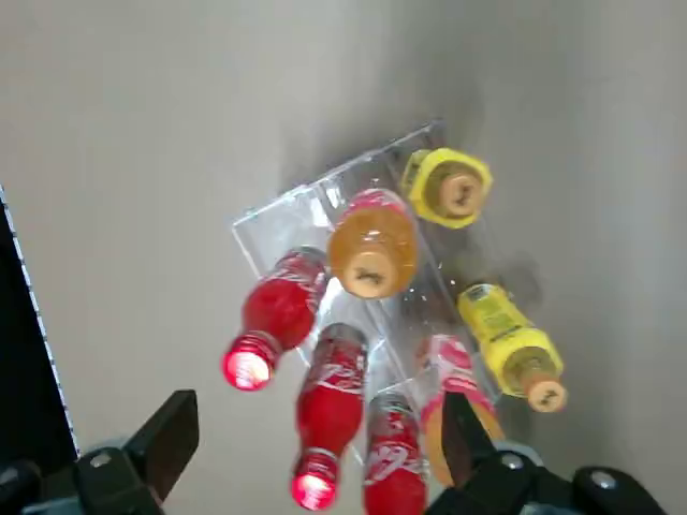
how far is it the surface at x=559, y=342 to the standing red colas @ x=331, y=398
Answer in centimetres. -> 39.6
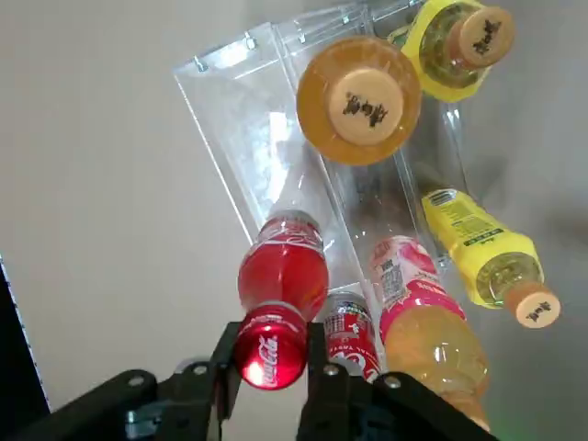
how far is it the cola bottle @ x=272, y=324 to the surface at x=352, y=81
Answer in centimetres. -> 9.5
